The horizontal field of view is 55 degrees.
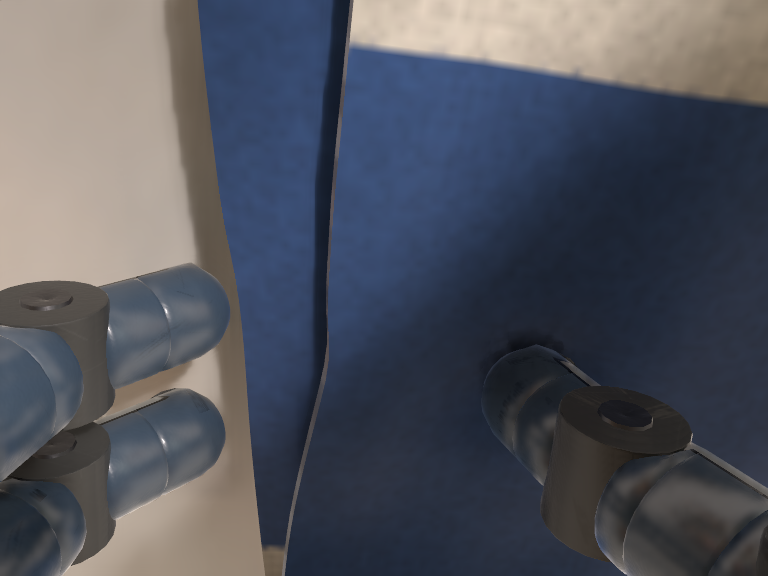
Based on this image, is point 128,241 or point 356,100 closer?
point 356,100

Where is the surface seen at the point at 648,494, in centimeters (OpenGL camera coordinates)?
(3.3, -2.6, -9.3)

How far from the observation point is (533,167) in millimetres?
110

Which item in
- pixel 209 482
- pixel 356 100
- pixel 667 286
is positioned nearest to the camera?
pixel 356 100

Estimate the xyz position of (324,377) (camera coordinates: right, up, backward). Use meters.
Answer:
(-0.010, -0.015, -0.125)

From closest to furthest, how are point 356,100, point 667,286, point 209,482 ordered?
point 356,100
point 667,286
point 209,482

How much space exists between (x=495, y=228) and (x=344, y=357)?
0.107ft

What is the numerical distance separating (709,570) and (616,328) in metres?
0.049

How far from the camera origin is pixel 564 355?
0.433ft

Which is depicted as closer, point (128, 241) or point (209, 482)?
point (128, 241)

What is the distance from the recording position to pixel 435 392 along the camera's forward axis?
130 mm

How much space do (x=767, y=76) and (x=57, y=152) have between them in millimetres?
112

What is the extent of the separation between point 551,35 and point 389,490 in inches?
3.39

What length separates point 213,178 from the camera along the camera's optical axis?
5.04 inches

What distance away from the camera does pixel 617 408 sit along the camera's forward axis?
106 millimetres

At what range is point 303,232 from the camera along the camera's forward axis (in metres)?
0.117

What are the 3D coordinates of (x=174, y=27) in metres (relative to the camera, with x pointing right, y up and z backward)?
(-0.033, 0.041, -0.115)

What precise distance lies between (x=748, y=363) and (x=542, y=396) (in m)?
0.045

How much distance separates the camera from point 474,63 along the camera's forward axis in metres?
0.101

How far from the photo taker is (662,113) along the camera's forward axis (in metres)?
0.107

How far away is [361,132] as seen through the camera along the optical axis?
0.102 m

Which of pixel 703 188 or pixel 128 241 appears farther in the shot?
pixel 128 241

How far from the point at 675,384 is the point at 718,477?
0.143 ft
